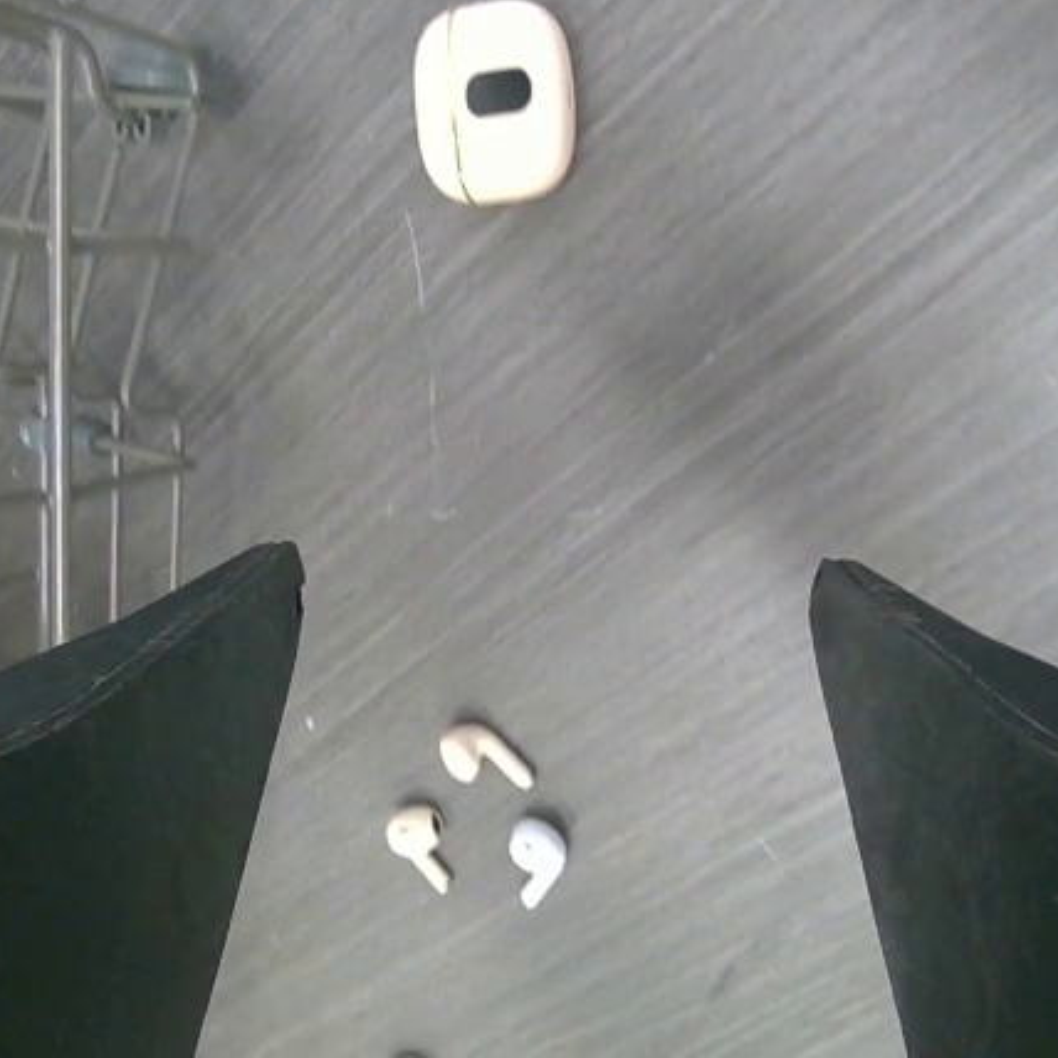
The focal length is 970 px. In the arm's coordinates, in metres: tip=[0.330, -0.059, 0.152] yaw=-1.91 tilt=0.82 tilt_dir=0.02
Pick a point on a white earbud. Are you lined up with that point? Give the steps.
White earbud: pixel (535, 841)
Where the gripper would land if lowered vertically: (730, 475)
Gap right in the picture ~ -0.058 m
Gap up in the picture ~ -0.119 m
Picture right, in the arm's axes = (cos(yaw), sin(yaw)) = (cos(-1.91), sin(-1.91)) = (-0.333, -0.943)
Picture up, in the arm's axes = (-sin(yaw), cos(yaw)) = (0.943, -0.333)
Move = gap right * picture right + gap up * picture up = -0.058 * (-0.333, -0.943) + (-0.119) * (0.943, -0.333) = (-0.093, 0.094) m
Target = tip + move = (0.330, -0.059) + (-0.093, 0.094) = (0.237, 0.035) m
Length of the move = sqrt((-0.093)**2 + 0.094**2) = 0.132 m
Lined up (within 0.02 m)? 0.132 >= 0.02, so no
